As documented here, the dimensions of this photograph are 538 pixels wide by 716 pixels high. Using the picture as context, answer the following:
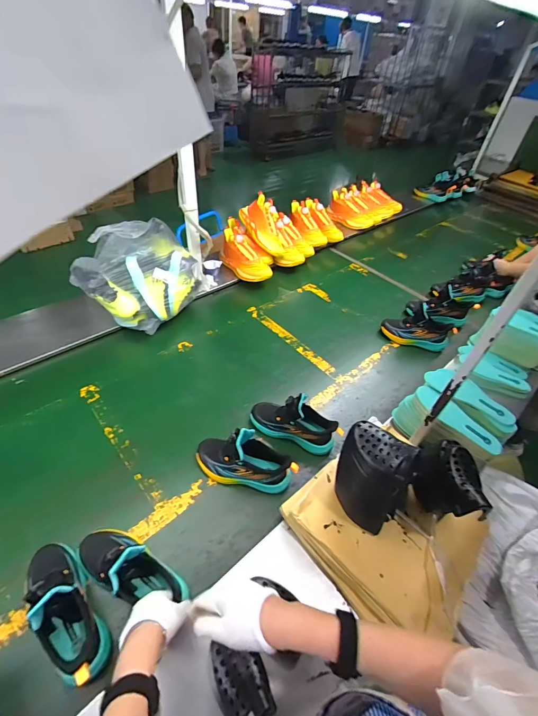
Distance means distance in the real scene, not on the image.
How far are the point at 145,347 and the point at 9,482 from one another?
1.533 ft

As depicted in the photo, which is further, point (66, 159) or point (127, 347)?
point (127, 347)

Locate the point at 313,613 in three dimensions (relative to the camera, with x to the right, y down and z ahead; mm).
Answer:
(53, 305, 400)

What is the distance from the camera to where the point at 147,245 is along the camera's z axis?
1.05 metres

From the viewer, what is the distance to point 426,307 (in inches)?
45.60

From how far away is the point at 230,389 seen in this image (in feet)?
3.12

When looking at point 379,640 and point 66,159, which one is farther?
point 379,640

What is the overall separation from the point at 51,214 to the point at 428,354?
1.08 metres

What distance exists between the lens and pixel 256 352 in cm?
105.4

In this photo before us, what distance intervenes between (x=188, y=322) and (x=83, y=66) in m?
0.96

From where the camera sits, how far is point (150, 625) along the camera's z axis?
437 mm

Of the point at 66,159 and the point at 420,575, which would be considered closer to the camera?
the point at 66,159

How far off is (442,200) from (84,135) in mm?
2218

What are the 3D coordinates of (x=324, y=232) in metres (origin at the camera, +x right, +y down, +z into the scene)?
(0.243, -0.552, 1.470)

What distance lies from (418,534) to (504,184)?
241.5cm

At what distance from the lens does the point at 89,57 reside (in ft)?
0.61

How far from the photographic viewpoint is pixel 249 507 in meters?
0.71

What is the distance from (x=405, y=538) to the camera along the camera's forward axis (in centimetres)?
63.3

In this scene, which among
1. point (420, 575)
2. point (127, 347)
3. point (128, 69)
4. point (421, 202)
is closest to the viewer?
point (128, 69)

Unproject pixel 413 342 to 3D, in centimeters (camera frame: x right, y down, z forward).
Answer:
(46.7, -5.1, 108.4)

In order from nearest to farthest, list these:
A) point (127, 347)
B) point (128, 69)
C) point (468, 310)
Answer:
1. point (128, 69)
2. point (127, 347)
3. point (468, 310)

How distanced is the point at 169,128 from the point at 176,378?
0.80 metres

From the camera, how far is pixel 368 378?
3.245 feet
